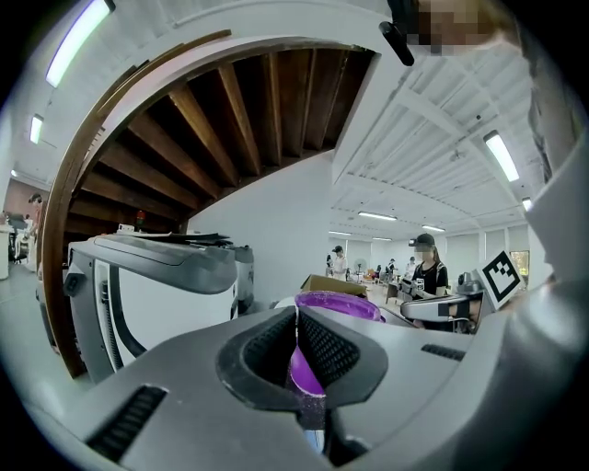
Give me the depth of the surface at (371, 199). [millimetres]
3022 millimetres
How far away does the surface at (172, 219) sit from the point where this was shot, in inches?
52.1 inches
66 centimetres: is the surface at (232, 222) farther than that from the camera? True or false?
true
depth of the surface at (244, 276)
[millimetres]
1038 millimetres
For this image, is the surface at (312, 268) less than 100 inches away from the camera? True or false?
true
